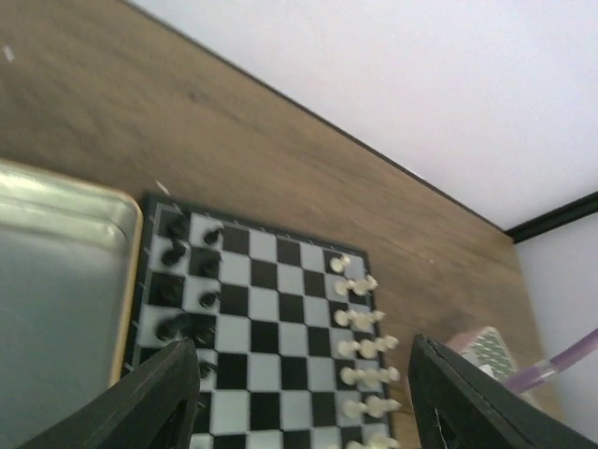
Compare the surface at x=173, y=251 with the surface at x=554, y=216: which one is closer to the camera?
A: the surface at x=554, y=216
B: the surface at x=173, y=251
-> B: the surface at x=173, y=251
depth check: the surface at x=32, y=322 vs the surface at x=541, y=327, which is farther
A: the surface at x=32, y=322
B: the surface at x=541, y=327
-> B: the surface at x=541, y=327
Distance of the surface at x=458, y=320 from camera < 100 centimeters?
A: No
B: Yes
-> B: Yes
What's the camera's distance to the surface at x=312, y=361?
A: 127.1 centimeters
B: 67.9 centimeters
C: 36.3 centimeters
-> C: 36.3 centimeters
